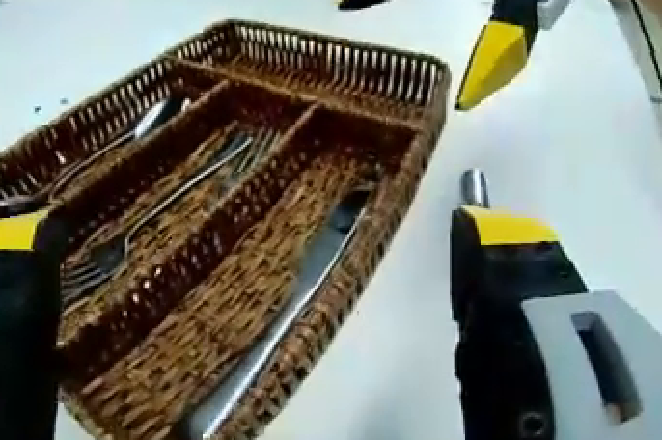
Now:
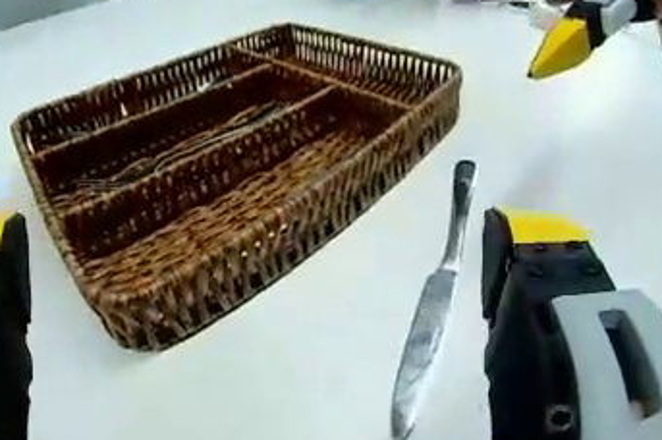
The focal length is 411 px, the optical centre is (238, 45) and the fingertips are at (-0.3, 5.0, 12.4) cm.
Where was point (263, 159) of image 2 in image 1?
[254, 211]
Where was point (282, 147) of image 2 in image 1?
[271, 190]
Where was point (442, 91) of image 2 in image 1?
[434, 97]
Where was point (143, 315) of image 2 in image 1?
out of view
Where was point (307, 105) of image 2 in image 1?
[293, 136]
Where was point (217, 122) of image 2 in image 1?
[178, 161]
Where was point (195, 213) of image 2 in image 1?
[194, 296]
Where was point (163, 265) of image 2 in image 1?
[179, 372]
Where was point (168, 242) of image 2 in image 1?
[175, 340]
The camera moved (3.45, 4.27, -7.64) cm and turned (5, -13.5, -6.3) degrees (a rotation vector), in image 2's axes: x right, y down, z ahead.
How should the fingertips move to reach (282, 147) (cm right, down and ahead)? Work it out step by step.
Match in image 1: (271, 190)
Lens distortion: small
With the camera's turn undone = (271, 190) rotated by (-5, 13.5, 6.3) degrees = (355, 248)
Shift in y = 248 - 147 = 101 px
Pixels from centre = 248 - 45 = 203 px
Depth = (focal length * move down - pixels from centre * move ahead) / shift = (411 * 4.27 - 203 * (-7.64)) / 101 = (1754.97 - (-1550.92)) / 101 = 3305.89 / 101 = 32.7 cm
Right of the camera ~ 3.6 cm
Down from the camera ~ 8.4 cm
Offset = (right, down, depth) - fingertips = (3.6, 8.4, 32.7) - (-0.3, 5.0, 12.4) = (3.9, 3.4, 20.3) cm
Between the fingers? no
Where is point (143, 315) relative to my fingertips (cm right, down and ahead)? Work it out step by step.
Match in image 1: out of view, so can't triangulate
Depth by eye ~ 15.7 cm
Right of the camera ~ -4.4 cm
Down from the camera ~ 12.6 cm
Offset = (right, down, depth) - fingertips = (-4.4, 12.6, 15.7) - (-0.3, 5.0, 12.4) = (-4.1, 7.6, 3.3) cm
Between the fingers? no
